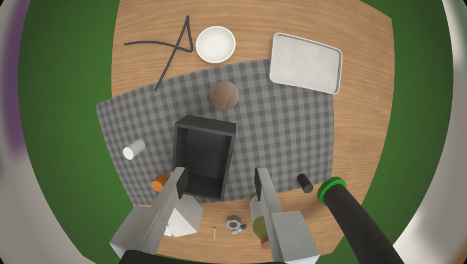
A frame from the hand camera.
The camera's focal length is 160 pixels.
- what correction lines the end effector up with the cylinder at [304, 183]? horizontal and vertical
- 0.176 metres right and 0.108 metres down, then it's aligned.
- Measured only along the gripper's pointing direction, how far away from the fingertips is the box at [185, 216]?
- That'd be 0.100 metres.
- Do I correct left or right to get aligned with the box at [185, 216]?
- Pretty sure it's left.
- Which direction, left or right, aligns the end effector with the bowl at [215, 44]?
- Left.
